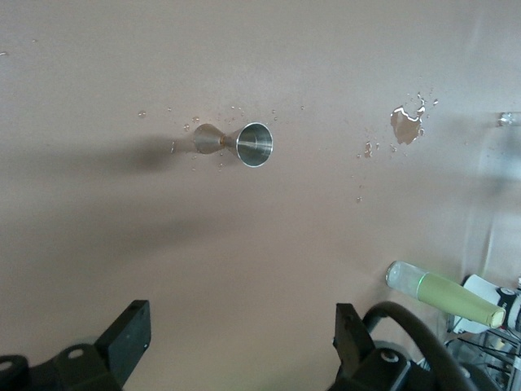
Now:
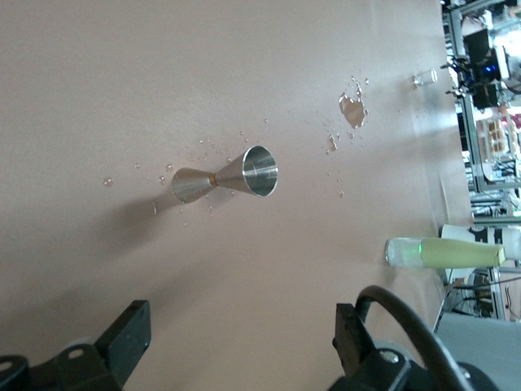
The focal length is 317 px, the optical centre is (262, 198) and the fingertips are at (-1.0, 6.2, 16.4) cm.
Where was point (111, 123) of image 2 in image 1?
[160, 69]
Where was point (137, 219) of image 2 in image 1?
[156, 151]
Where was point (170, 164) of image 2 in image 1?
[198, 117]
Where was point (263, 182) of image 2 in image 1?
[257, 156]
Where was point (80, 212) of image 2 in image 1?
[112, 130]
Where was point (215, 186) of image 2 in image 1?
[223, 146]
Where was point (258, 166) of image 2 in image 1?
[259, 141]
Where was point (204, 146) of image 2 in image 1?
[234, 111]
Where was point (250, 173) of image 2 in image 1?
[250, 144]
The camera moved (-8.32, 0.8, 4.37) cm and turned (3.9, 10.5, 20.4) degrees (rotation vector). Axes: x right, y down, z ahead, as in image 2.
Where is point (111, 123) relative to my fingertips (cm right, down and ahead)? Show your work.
Same point in image 1: (160, 69)
Lens distortion: small
Without the rotation = (160, 69) rotated by (-3.9, -10.5, -20.4) degrees = (56, 139)
Disparity in x = 56 - 111 = -55 px
Pixels from centre = 56 - 262 = -206 px
Depth = (focal length * move right - pixels from centre * move ahead) / disparity = (317 * (-8.32) - (-206) * 4.37) / (-55) = (-2637.44 - (-900.22)) / (-55) = -1737.22 / (-55) = 31.6 cm
Right of the camera ~ -15.2 cm
Down from the camera ~ -7.6 cm
Offset = (right, down, depth) - fingertips = (-15.2, -7.6, 31.6) - (-1.0, 6.2, 16.4) = (-14.2, -13.8, 15.2) cm
Would closing now pinch that exact spot? no
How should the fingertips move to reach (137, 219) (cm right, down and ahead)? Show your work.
Same point in image 1: (156, 151)
Lens distortion: small
Without the rotation = (156, 151) rotated by (-3.9, -10.5, -20.4) degrees = (81, 223)
Disparity in x = 81 - 137 = -56 px
Pixels from centre = 81 - 262 = -181 px
Depth = (focal length * move right - pixels from centre * move ahead) / disparity = (317 * (-8.32) - (-181) * 4.37) / (-56) = (-2637.44 - (-790.97)) / (-56) = -1846.47 / (-56) = 33.0 cm
Right of the camera = (x - centre x) * depth / focal length = (137 - 262) * 33.0 / 317 = -13.0 cm
Down from the camera = (y - centre y) * depth / focal length = (219 - 198) * 33.0 / 317 = 2.2 cm
Offset = (right, down, depth) - fingertips = (-13.0, 2.2, 33.0) - (-1.0, 6.2, 16.4) = (-12.0, -4.0, 16.6) cm
Would closing now pinch that exact spot? no
